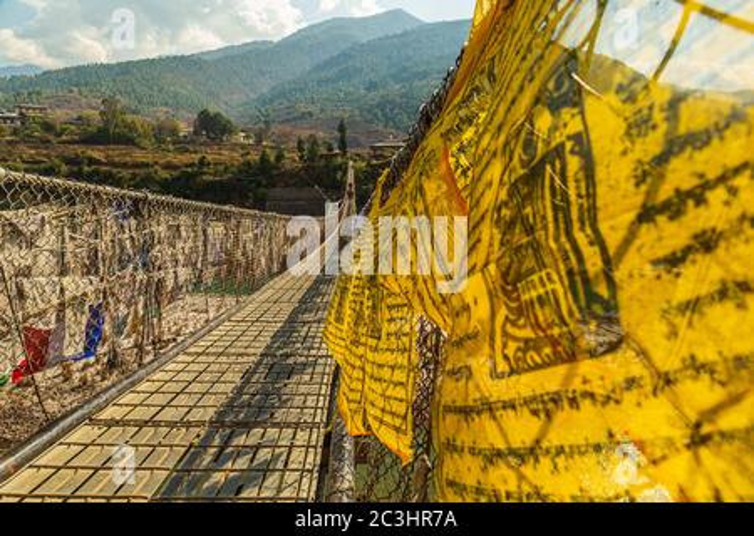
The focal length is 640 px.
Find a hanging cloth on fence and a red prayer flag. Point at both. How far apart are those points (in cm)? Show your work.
Hanging cloth on fence: pixel (92, 334), depth ≈ 308.7 cm
Red prayer flag: pixel (32, 354), depth ≈ 307.4 cm
Offset across the image ≈ 30.1 cm
Depth offset = 308.7 − 307.4 = 1.3 cm
Total distance = √(offset across the image² + depth offset²) = √(30.1² + 1.3²) = 30.1 cm
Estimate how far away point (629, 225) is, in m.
0.85
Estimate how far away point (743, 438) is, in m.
0.83
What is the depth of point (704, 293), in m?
0.84
